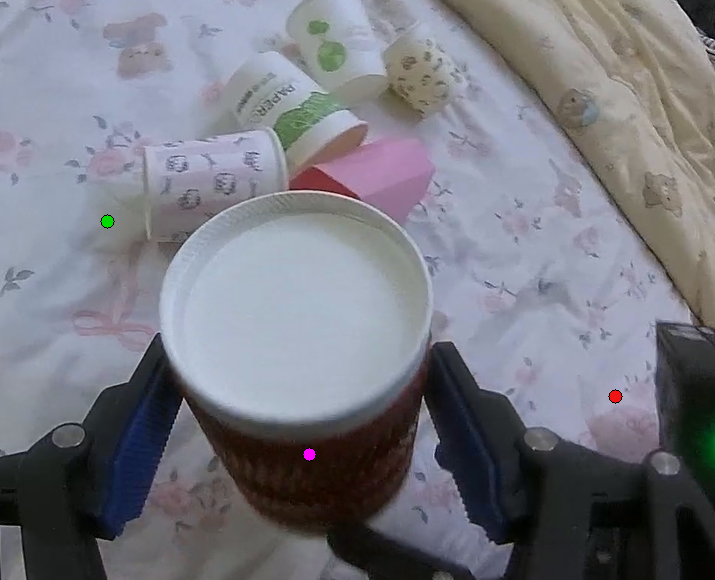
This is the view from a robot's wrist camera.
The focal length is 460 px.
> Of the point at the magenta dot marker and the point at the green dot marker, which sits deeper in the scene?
The point at the green dot marker.
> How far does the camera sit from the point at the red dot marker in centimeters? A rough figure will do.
About 37 centimetres.
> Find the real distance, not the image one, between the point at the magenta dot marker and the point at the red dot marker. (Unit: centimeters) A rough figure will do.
About 38 centimetres.
